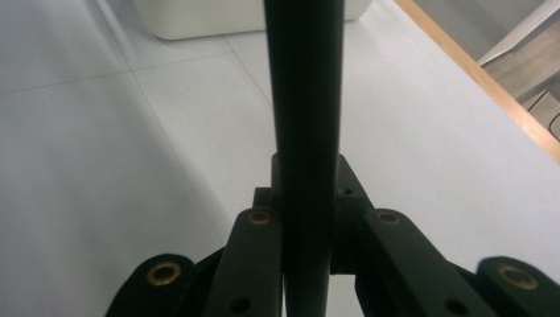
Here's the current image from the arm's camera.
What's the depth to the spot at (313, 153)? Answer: The camera is 6.3 centimetres from the spot at (313, 153).
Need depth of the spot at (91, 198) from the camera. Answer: It's about 17.1 centimetres away.
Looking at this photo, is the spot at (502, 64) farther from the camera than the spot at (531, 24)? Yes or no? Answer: yes
